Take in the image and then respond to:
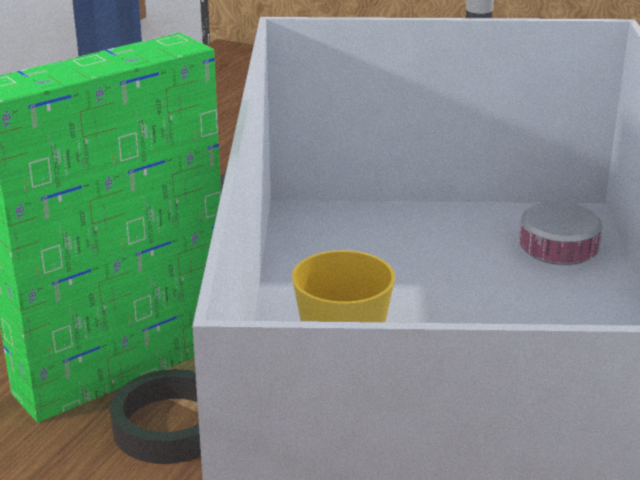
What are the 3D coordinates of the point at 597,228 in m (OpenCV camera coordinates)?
(0.290, -0.012, 1.201)

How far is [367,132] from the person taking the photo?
1289mm

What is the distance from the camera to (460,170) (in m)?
1.309

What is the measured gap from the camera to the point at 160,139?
0.941m

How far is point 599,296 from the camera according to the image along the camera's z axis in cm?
114.8

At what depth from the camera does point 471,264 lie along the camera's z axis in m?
1.204

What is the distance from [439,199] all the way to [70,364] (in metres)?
0.520

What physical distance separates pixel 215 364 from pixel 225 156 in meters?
0.745

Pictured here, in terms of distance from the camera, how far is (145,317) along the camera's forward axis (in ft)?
3.298

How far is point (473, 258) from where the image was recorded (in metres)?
1.215

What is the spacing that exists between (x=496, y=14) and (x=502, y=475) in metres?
0.980

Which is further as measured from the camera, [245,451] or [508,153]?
[508,153]

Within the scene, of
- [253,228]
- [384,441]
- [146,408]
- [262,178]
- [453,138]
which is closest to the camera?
[384,441]

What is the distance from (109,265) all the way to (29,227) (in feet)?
0.284

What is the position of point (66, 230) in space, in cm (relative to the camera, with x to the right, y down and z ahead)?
(-20.3, -0.8, 91.9)

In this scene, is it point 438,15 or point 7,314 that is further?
point 438,15

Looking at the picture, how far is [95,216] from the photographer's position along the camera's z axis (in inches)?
36.65
